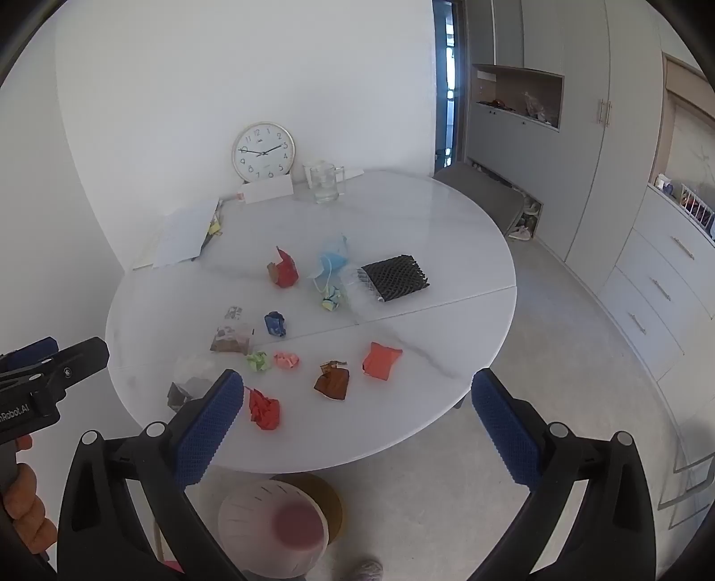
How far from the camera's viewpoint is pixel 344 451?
1.162ft

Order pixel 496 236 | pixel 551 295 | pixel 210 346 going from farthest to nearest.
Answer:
pixel 551 295, pixel 496 236, pixel 210 346

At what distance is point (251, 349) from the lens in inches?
19.48

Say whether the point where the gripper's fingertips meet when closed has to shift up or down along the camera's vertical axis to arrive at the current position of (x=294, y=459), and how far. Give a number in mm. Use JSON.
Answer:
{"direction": "down", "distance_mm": 205}

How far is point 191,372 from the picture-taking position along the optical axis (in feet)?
1.489

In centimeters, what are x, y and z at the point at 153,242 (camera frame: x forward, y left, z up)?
(80.8, 76.0, 19.7)

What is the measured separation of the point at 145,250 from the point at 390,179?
3.252ft

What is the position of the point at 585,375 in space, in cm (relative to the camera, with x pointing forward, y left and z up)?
(108.1, -125.6, -44.5)

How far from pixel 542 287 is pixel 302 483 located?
179.6 cm

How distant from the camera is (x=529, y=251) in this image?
1.859 meters

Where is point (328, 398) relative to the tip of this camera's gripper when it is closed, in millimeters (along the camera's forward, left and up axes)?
(289, 47, -129)

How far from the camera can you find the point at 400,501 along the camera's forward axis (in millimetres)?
837

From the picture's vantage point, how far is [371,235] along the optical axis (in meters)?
0.743

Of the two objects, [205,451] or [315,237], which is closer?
[205,451]

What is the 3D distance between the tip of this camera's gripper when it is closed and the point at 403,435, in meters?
0.300

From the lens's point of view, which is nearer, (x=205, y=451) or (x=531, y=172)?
(x=205, y=451)

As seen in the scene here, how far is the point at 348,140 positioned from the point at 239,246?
62.9cm

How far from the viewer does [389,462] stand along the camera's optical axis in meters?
0.958

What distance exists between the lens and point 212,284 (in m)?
0.643

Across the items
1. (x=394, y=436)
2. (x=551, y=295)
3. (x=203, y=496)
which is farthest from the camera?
(x=551, y=295)

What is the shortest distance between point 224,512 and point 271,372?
0.408 metres

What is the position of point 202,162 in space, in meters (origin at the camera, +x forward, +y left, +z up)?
(0.893, 0.625, 0.537)

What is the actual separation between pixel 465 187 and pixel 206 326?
0.945 meters

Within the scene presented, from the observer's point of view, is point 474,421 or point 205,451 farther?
point 474,421

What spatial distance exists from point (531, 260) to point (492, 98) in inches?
73.28

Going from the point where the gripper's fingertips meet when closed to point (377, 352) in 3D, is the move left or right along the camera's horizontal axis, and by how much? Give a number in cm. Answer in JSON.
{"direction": "right", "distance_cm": 3.3}

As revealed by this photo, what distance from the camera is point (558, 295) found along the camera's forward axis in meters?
1.509
